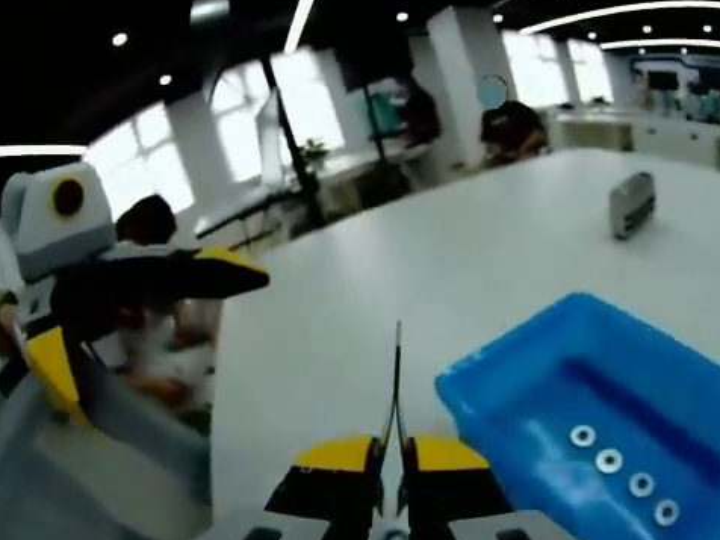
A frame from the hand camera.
The distance from the camera to the container at pixel (613,415) comes out to 13.5 cm.
From where the picture was taken, the spot at (428,27) is about 320.4 cm away.
Relative to the spot at (631,474), the spot at (227,430) is further back by 14.0 cm.
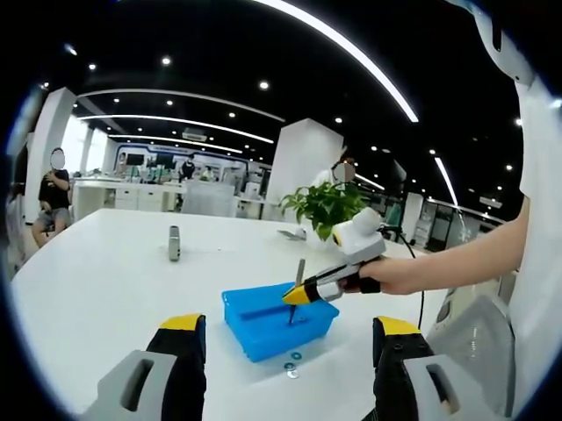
The distance from the camera to the potted plant at pixel (327,206) comes out to 72.8 cm.
From where the picture was taken, the spot at (268,229) is about 105.6 cm away.
Relative to the spot at (215,103), the spot at (254,150) is further back by 182.8 cm.
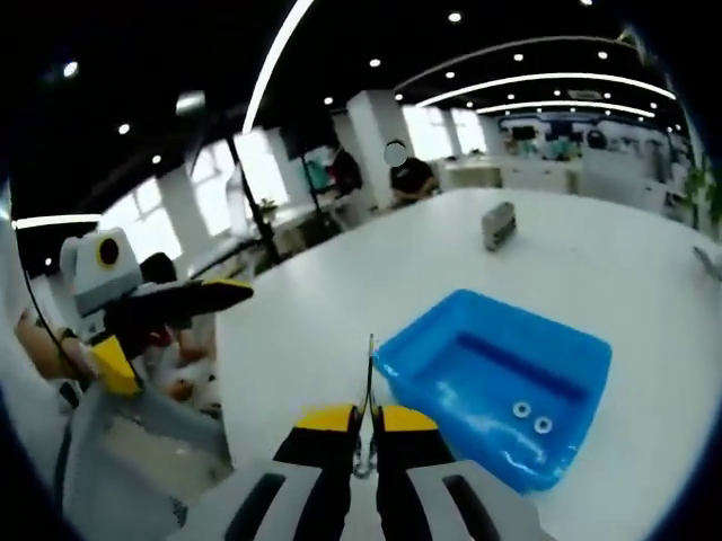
The distance from the camera to the spot at (262,207) comes out to 267.4 cm.
From where the picture was taken, the spot at (470,196) is about 86.2 cm away.
Relative to the blue container at pixel (474,365), the spot at (445,244) is further back by 29.0 cm.
